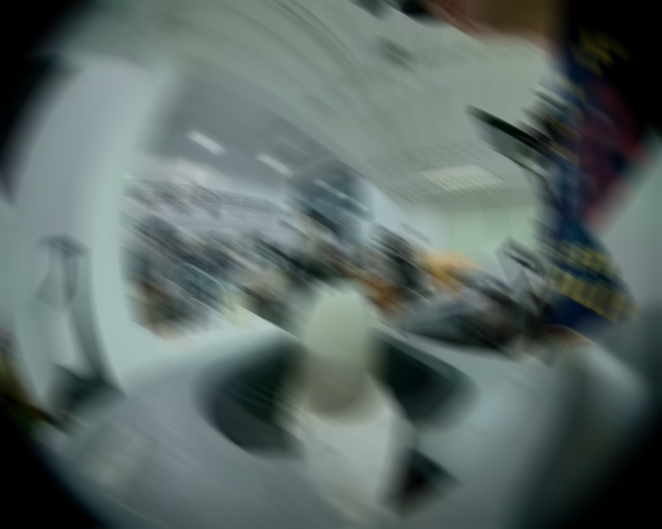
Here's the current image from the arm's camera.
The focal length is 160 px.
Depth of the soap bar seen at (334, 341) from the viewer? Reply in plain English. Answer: The depth is 0.08 m.
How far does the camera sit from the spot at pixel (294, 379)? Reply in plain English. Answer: Approximately 0.08 m.
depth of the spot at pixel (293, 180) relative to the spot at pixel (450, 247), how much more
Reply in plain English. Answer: It's 2.69 m deeper.
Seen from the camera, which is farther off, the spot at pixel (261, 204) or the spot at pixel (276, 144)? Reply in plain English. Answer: The more distant is the spot at pixel (261, 204).
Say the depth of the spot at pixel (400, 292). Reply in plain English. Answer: Roughly 2.35 m.
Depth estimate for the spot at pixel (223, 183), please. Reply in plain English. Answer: 5.18 m or so.
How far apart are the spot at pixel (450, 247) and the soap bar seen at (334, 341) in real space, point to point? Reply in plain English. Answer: The distance is about 5.06 m.
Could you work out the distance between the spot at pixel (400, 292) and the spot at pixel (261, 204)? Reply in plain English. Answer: I get 6.88 m.
